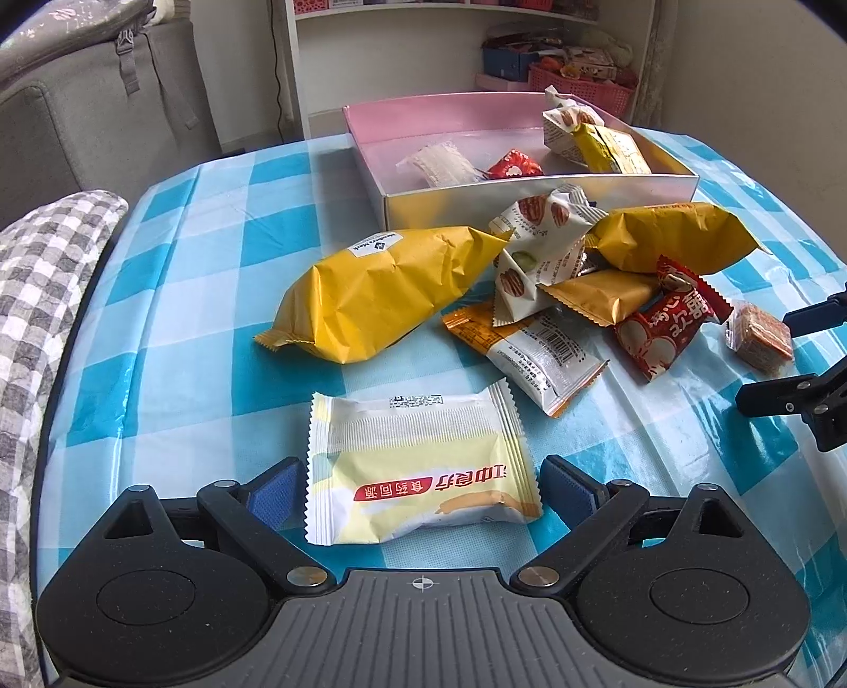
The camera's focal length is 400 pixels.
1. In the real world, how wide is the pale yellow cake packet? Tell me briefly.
Best guess: 2.0 in.
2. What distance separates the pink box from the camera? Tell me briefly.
Around 8.3 in.
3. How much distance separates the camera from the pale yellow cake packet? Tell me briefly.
5.6 in, roughly.
